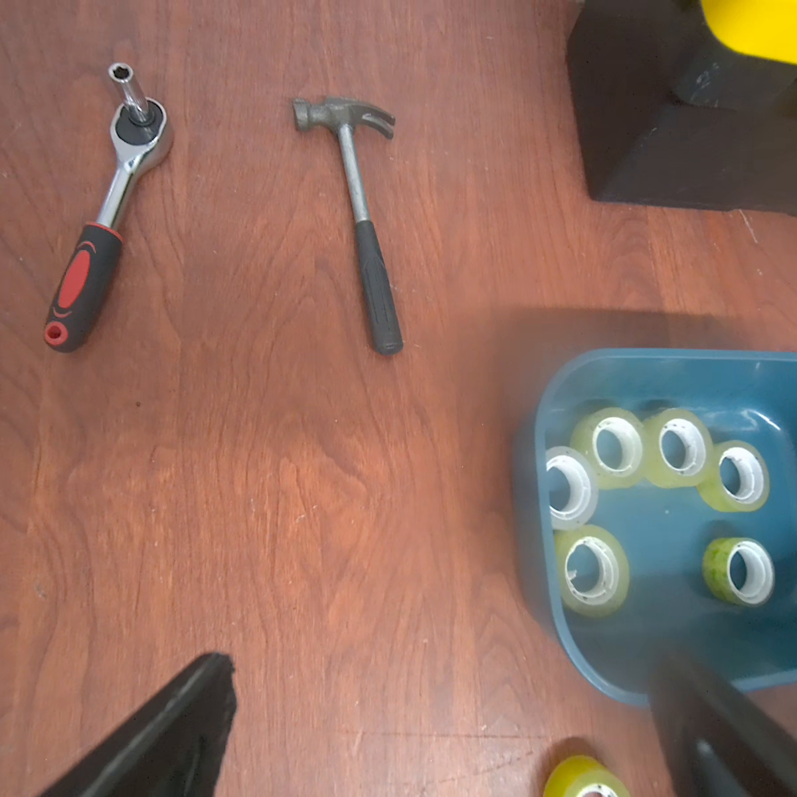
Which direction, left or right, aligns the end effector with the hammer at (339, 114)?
Left!
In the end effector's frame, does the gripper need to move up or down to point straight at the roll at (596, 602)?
The gripper should go down.
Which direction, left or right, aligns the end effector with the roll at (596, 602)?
Right!
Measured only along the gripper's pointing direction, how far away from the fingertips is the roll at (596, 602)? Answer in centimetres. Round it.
13 cm from the fingertips.
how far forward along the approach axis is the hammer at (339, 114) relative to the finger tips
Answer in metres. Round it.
Roughly 0.29 m ahead of the tips.
